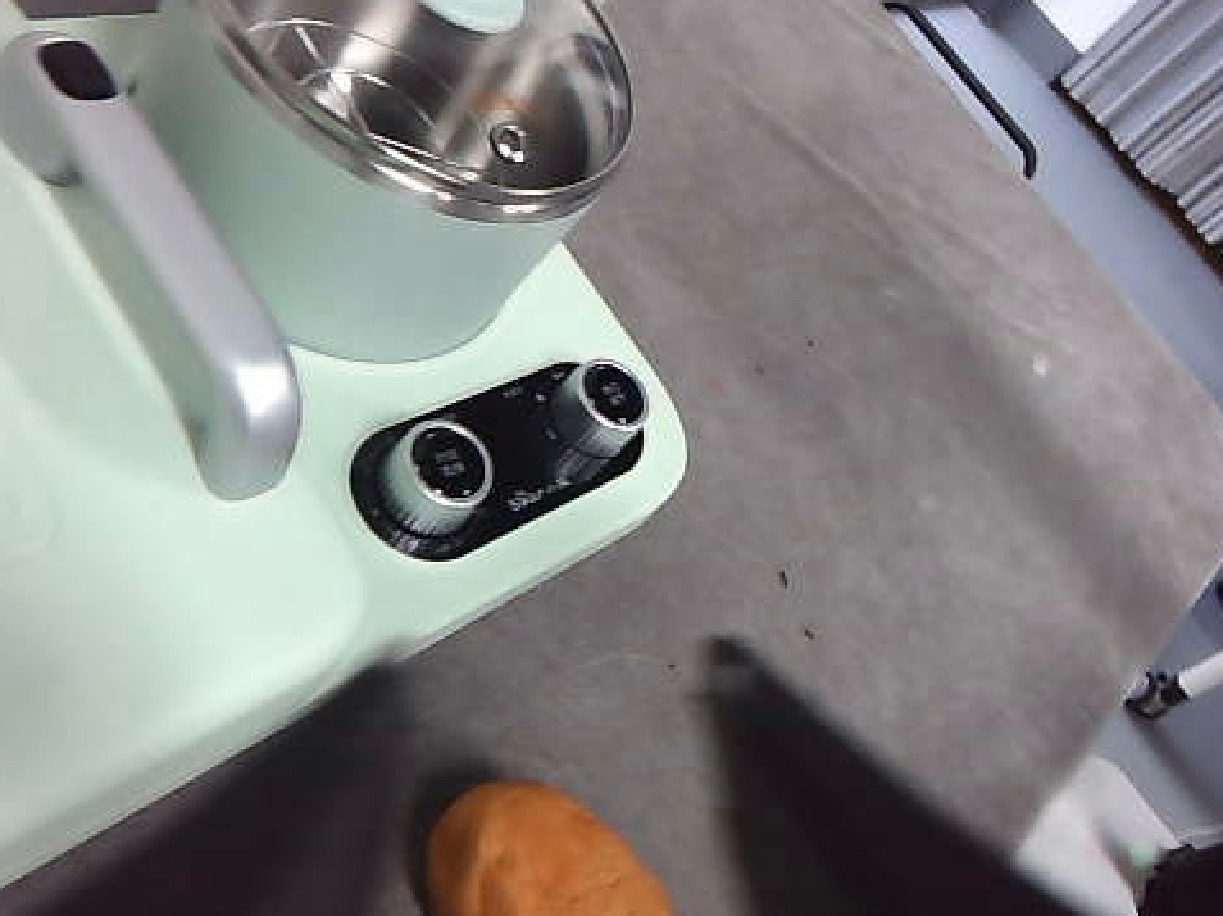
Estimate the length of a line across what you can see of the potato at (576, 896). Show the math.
True size ≈ 7.6 cm
Edges: (421, 896), (667, 896)
Apparent size = 667 − 421 = 246 px
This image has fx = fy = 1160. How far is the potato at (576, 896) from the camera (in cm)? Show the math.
Distance from the camera = focal length × true size / apparent size = 1160 × 7.6 / 246 = 35.8 cm
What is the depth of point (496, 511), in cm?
39.8
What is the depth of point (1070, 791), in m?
0.555
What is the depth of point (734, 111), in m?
0.747
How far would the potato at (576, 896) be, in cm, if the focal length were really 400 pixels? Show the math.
Distance from the camera = focal length × true size / apparent size = 400 × 7.6 / 246 = 12.4 cm
